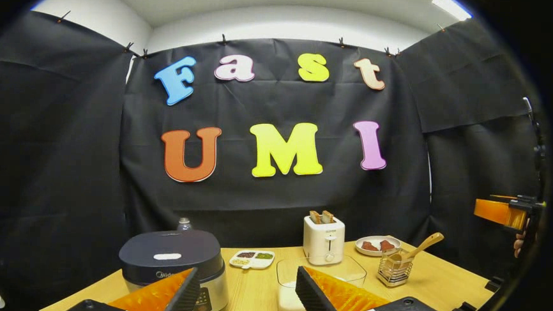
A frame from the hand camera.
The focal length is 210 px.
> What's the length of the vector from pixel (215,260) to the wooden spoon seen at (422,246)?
47.4 centimeters
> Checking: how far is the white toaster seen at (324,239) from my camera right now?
56.1 centimeters
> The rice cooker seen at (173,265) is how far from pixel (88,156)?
90.0 centimeters
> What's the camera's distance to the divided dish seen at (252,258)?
62.6 centimeters
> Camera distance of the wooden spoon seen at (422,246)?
35.3 centimeters
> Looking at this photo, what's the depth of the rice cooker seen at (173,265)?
23.9 centimeters
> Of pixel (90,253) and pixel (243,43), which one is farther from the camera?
pixel (243,43)
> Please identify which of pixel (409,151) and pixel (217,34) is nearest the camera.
pixel (409,151)
